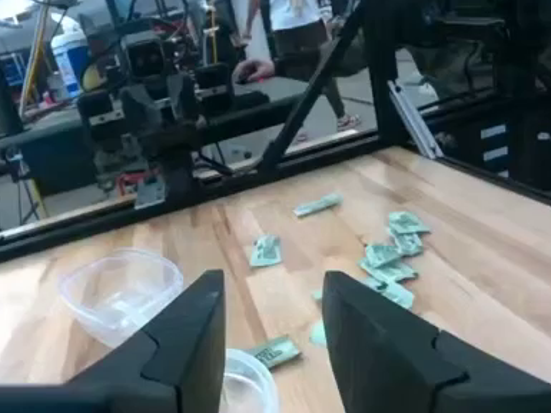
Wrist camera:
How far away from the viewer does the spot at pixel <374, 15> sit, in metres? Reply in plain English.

Estimated at 0.64 m.

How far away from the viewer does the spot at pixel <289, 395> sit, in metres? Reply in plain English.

Estimated at 0.30 m.

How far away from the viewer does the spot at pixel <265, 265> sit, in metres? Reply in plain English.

Estimated at 0.44 m.

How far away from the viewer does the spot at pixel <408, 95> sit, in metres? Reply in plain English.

Estimated at 0.71 m.

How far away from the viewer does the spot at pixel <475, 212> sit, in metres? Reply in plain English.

Estimated at 0.45 m.

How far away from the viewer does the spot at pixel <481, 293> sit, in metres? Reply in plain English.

Estimated at 0.36 m.

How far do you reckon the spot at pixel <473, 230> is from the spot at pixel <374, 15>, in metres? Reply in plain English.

About 0.35 m apart.

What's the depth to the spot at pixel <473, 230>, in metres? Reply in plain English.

The camera is 0.43 m from the spot at pixel <473, 230>.

